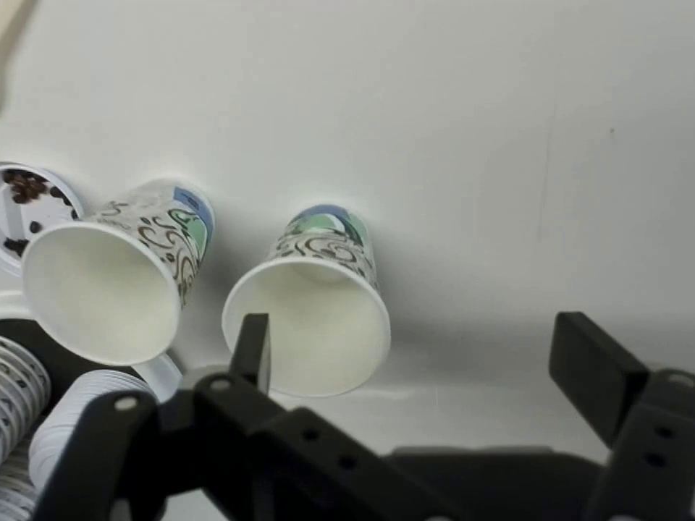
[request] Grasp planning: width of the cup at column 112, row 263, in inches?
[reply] The cup at column 112, row 263 is approximately 3.2in in width.
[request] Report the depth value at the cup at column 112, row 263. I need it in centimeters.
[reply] The depth of the cup at column 112, row 263 is 33.6cm.
